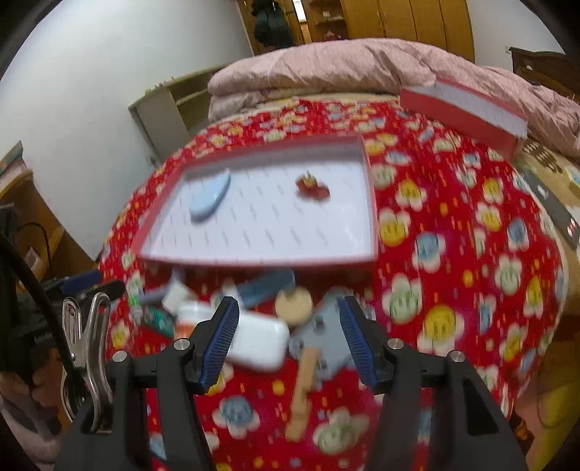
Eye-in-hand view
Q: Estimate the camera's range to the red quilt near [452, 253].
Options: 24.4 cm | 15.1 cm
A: 15.1 cm
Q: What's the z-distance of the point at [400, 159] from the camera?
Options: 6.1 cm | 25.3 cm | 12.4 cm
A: 25.3 cm
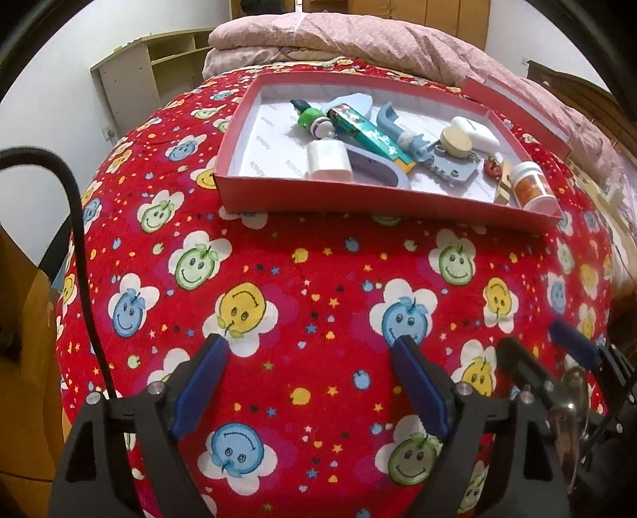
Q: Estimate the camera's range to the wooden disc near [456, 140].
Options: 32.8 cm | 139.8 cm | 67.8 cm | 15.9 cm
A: 15.9 cm
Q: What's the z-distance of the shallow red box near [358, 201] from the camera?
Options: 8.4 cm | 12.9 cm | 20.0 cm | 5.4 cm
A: 12.9 cm
